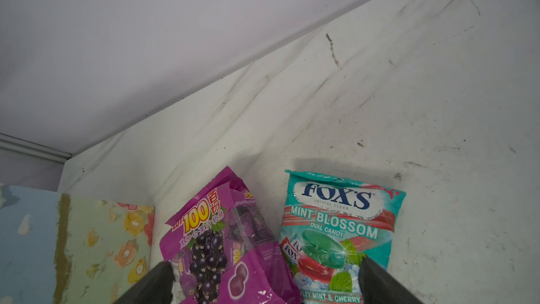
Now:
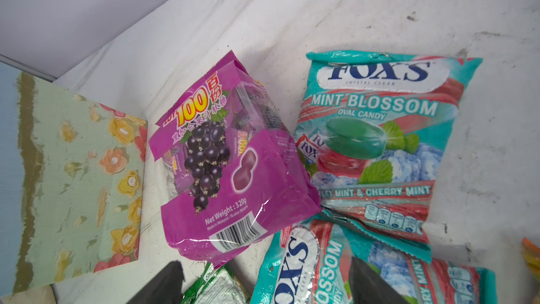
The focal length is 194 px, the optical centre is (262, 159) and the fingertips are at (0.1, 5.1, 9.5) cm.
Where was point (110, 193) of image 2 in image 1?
[121, 285]
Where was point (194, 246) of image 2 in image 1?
out of view
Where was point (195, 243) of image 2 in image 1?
out of view
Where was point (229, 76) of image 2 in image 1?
[225, 197]
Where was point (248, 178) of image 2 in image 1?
[241, 288]
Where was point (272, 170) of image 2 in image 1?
[259, 285]
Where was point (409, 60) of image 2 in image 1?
[358, 187]
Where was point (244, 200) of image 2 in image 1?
out of view
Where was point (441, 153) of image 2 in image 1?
[385, 268]
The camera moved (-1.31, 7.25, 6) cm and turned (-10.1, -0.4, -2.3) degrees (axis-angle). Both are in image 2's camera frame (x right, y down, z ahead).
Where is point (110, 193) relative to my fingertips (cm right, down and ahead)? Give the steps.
Same point in image 1: (121, 285)
Lens distortion: small, but non-square pixels can throw off triangulation
Depth ~ 26.0 cm
Right of the camera ~ -20.4 cm
Down from the camera ~ 4.2 cm
Offset = (right, down, depth) - fingertips = (-20.4, 4.2, 26.0) - (0.1, 5.1, 9.5) = (-20.5, -0.9, 16.5) cm
Between the fingers? no
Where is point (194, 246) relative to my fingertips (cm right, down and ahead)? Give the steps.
Same point in image 1: out of view, so can't triangulate
Depth ~ 17.0 cm
Right of the camera ~ -5.9 cm
Down from the camera ~ 7.1 cm
Offset = (right, down, depth) - fingertips = (-5.9, 7.1, 17.0) - (0.1, 5.1, 9.5) = (-6.0, 2.0, 7.5) cm
Between the fingers? no
